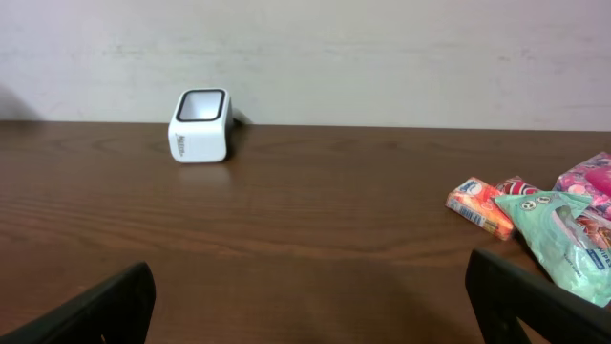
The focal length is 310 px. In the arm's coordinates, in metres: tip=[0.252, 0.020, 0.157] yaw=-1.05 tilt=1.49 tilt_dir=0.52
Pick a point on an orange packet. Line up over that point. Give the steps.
Orange packet: at (470, 202)
Spot straight below the gripper: below the image
Gap right in the image ≈ 0.190 m
Gap up in the image ≈ 0.229 m
Image right, in the arm's axes = (cos(yaw), sin(yaw)) = (cos(-1.05), sin(-1.05)) = (0.498, -0.867)
Image up, in the arm's axes = (-sin(yaw), cos(yaw)) = (0.867, 0.498)
Move = gap right × image right + gap up × image up = 0.190 × (0.498, -0.867) + 0.229 × (0.867, 0.498) = (0.293, -0.051) m
Goal = tip + move = (0.252, 0.020) + (0.293, -0.051) = (0.545, -0.031) m
Distance to move = √(0.293² + (-0.051)²) = 0.297 m
Lined up already (within 0.02 m)? 0.297 ≥ 0.02, so no
